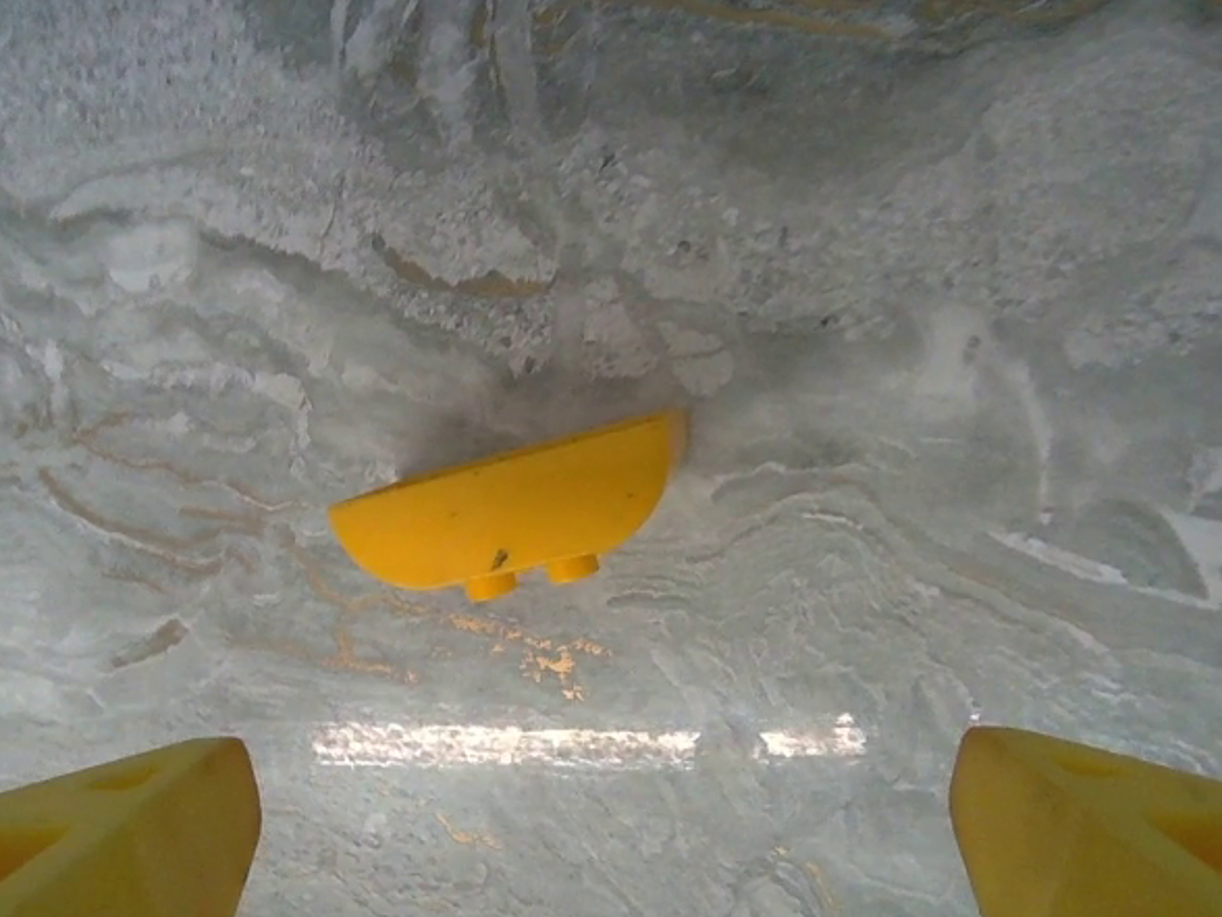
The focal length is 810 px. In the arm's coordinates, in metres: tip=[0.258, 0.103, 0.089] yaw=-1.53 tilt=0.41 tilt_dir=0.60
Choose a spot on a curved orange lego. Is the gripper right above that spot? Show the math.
Curved orange lego: pixel (549, 506)
Spot straight below the gripper: (687, 602)
Offset right in the picture ~ -0.019 m
Offset up in the picture ~ 0.025 m
Picture right, in the arm's axes = (cos(yaw), sin(yaw)) = (cos(-1.53), sin(-1.53)) = (0.041, -0.999)
Picture up, in the arm's axes = (-sin(yaw), cos(yaw)) = (0.999, 0.041)
Move = offset right * picture right + offset up * picture up = -0.019 * (0.041, -0.999) + 0.025 * (0.999, 0.041) = (0.024, 0.020) m
New position = tip + move = (0.258, 0.103) + (0.024, 0.020) = (0.282, 0.123) m
Length of the move = sqrt(0.024**2 + 0.020**2) = 0.031 m
Lined up (within 0.02 m)? 0.031 >= 0.02, so no
